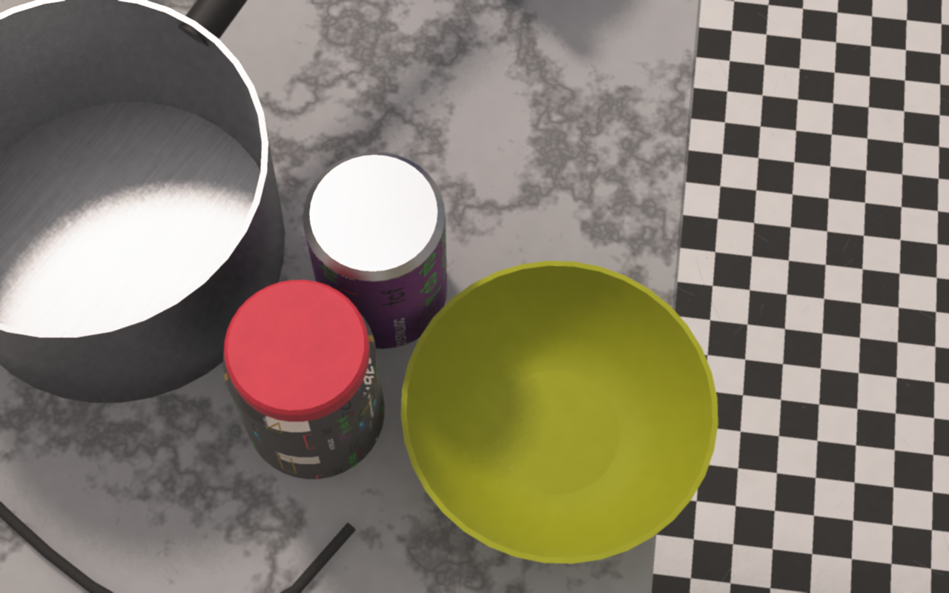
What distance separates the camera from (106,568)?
86.7 cm

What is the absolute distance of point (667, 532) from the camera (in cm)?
172.3

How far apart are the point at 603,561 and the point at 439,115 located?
0.949 ft

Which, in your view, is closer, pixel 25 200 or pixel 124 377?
pixel 124 377

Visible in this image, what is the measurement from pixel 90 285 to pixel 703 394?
0.357 m

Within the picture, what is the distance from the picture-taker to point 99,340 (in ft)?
2.640

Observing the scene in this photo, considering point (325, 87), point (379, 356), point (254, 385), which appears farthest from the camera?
point (325, 87)

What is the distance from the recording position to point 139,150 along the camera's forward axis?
0.957 metres

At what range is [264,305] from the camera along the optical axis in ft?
2.629

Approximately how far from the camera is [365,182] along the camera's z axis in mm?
833

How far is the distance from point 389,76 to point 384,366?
0.189 m

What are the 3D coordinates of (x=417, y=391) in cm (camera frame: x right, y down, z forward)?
(-3.1, 5.1, 86.4)

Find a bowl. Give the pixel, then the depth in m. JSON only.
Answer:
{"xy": [559, 412], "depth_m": 0.898}

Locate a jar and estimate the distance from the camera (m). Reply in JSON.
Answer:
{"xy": [305, 379], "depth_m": 0.787}

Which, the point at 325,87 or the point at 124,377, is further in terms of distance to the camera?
the point at 325,87

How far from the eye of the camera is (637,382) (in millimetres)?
897

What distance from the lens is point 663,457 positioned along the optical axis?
87.3cm

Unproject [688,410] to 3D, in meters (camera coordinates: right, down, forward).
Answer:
(0.117, 0.062, 0.871)

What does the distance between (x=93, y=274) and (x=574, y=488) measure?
1.001ft
